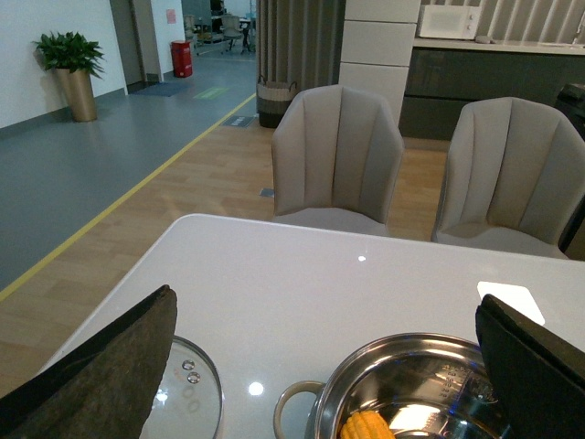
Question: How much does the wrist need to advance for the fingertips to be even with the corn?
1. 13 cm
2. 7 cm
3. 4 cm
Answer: 1

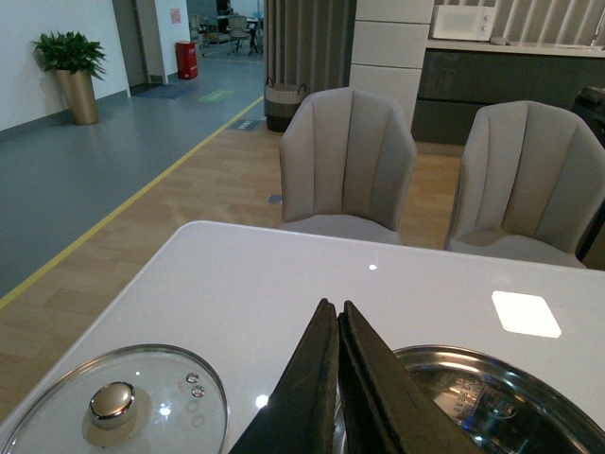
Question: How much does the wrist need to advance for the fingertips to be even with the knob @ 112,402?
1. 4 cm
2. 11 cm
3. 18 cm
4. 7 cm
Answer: 3

